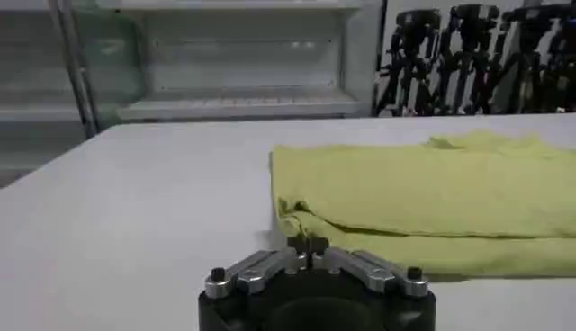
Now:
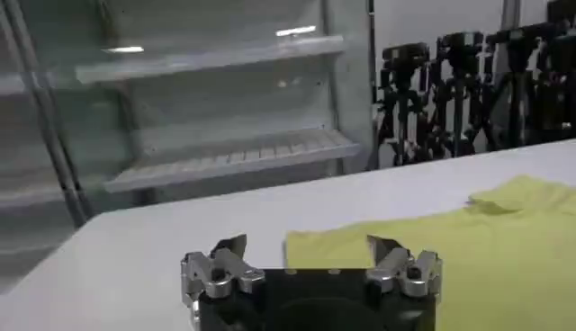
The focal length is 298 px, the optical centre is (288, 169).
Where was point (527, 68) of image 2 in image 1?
[536, 50]
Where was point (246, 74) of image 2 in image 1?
[260, 22]
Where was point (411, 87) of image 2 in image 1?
[419, 54]
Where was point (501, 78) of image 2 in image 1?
[509, 58]
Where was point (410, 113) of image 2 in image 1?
[413, 80]
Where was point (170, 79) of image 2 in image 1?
[186, 19]
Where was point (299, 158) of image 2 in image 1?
[300, 109]
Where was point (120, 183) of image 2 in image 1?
[132, 110]
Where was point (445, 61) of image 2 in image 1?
[456, 33]
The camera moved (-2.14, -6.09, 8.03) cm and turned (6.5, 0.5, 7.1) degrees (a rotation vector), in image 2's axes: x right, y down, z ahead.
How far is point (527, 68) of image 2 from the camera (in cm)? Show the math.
Same point in image 1: (536, 50)
Lens distortion: small
With the camera's turn undone = (536, 50) rotated by (-6.5, -0.5, -7.1) degrees = (508, 61)
Shift in x = 508 - 527 = -19 px
Pixels from centre = 508 - 288 = 220 px
Depth = (focal length * move right - pixels from centre * move ahead) / shift = (298 * (-2.14) - 220 * 8.03) / (-19) = (-637.72 - 1766.6) / (-19) = -2404.32 / (-19) = 126.5 cm
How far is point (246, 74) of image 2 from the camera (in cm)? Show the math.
Same point in image 1: (260, 22)
Lens distortion: small
With the camera's turn undone = (260, 22) rotated by (-6.5, -0.5, -7.1) degrees = (244, 66)
Shift in y = 66 - 74 = -8 px, too small to triangulate
Estimated depth: about 130.0 cm
